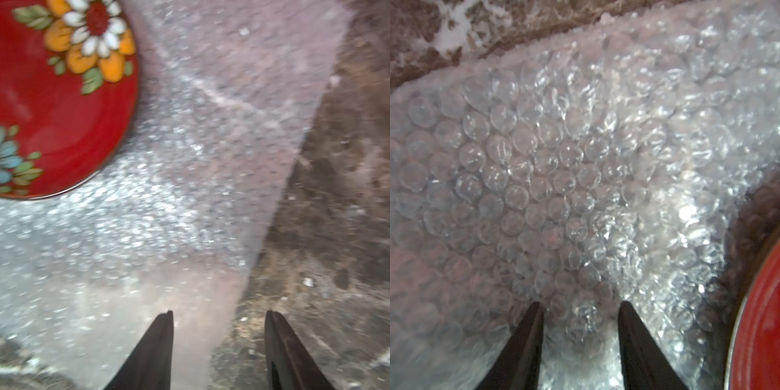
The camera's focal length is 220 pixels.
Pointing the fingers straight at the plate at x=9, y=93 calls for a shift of 6 inches to the left and 3 inches up.
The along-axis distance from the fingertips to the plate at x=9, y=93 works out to 4 inches.
